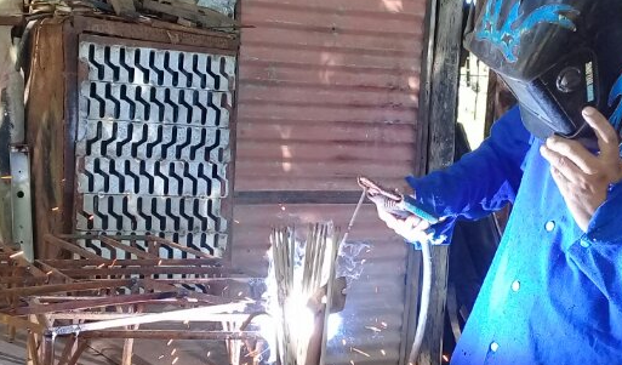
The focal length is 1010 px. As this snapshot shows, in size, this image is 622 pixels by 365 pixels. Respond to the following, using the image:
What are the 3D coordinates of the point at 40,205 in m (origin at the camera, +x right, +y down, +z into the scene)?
(-1.53, 0.13, 5.77)

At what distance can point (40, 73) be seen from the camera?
226 inches

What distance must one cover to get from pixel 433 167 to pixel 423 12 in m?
1.13

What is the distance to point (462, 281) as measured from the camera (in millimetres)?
7644

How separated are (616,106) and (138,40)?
3.71 m

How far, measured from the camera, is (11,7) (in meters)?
5.86

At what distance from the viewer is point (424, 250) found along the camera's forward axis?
3.59 meters

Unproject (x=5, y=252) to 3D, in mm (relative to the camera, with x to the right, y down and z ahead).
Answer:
(-1260, 292, 4188)

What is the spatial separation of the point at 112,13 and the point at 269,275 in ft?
11.0

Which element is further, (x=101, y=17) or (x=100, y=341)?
(x=101, y=17)

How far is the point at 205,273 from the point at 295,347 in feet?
5.42

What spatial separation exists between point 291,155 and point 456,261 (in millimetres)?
1602

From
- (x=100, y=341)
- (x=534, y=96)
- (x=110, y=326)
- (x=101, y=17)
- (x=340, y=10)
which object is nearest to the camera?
(x=534, y=96)

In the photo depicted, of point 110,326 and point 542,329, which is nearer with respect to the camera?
point 542,329

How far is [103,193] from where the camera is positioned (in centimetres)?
559

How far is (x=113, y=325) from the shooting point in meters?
3.06

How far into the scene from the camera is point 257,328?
11.5 feet

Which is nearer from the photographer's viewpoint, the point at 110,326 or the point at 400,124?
the point at 110,326

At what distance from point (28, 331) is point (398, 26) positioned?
15.4ft

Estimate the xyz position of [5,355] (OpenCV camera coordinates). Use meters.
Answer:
(-1.31, 0.75, 4.34)

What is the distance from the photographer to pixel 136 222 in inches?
227

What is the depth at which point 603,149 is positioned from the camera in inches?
85.2

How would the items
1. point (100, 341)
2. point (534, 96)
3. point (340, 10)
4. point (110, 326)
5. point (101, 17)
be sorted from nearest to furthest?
1. point (534, 96)
2. point (110, 326)
3. point (100, 341)
4. point (101, 17)
5. point (340, 10)
